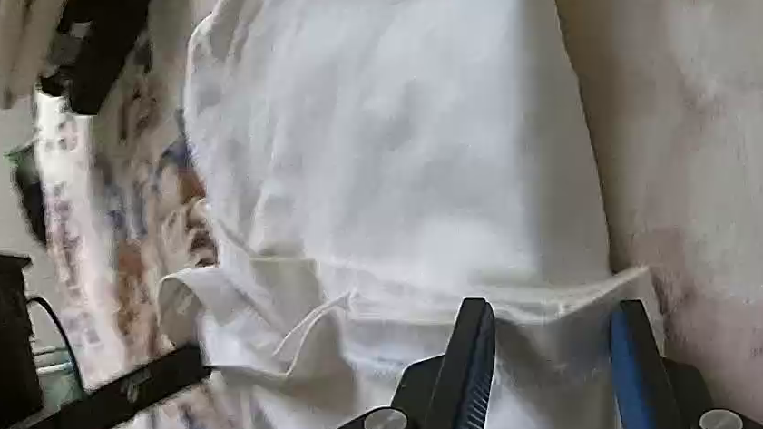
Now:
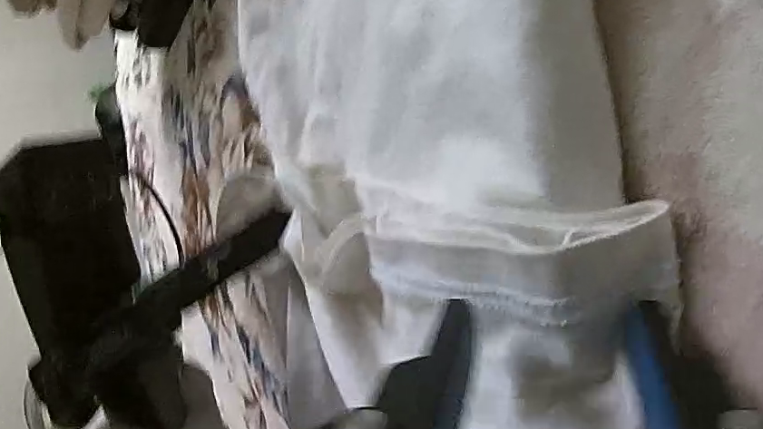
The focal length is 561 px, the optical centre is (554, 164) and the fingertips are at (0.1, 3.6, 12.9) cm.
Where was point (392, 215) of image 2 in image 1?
[366, 295]
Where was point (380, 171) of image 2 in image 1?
[348, 252]
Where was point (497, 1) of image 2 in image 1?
[492, 88]
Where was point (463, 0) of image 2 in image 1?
[451, 85]
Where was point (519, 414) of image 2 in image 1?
out of view
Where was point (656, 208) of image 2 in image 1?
[638, 269]
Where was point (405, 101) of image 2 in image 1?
[381, 182]
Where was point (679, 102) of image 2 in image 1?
[666, 182]
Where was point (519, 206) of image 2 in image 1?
[512, 284]
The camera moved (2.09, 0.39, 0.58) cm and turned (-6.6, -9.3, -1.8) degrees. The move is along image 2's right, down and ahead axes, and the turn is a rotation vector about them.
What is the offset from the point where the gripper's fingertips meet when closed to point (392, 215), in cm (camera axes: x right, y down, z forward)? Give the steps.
In image 1: (366, 295)
Lens distortion: small
Without the rotation = (366, 295) rotated by (6.6, 9.3, 1.8) degrees = (463, 220)
Disparity in x = 463 - 392 = 71 px
Pixels from centre = 463 - 554 = -91 px
Depth = (focal length * move right - pixels from centre * move ahead) / disparity = (561 * 2.09 - (-91) * 0.58) / 71 = (1172.49 - (-52.78)) / 71 = 1225.27 / 71 = 17.3 cm
Right of the camera = (x - centre x) * depth / focal length = (392 - 554) * 17.3 / 561 = -5.0 cm
Down from the camera = (y - centre y) * depth / focal length = (215 - 164) * 17.3 / 561 = 1.6 cm
Offset = (right, down, depth) - fingertips = (-5.0, 1.6, 17.3) - (0.1, 3.6, 12.9) = (-5.1, -2.0, 4.4) cm
Would closing now pinch that exact spot? no
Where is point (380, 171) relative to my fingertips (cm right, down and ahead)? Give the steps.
In image 1: (348, 252)
Lens distortion: small
Without the rotation = (348, 252) rotated by (6.6, 9.3, 1.8) degrees = (446, 179)
Disparity in x = 446 - 380 = 66 px
Pixels from centre = 446 - 554 = -108 px
Depth = (focal length * move right - pixels from centre * move ahead) / disparity = (561 * 2.09 - (-108) * 0.58) / 66 = (1172.49 - (-62.64)) / 66 = 1235.13 / 66 = 18.7 cm
Right of the camera: about -6.0 cm
Down from the camera: about 0.2 cm
Offset = (right, down, depth) - fingertips = (-6.0, 0.2, 18.7) - (0.1, 3.6, 12.9) = (-6.1, -3.4, 5.8) cm
Would closing now pinch that exact spot? no
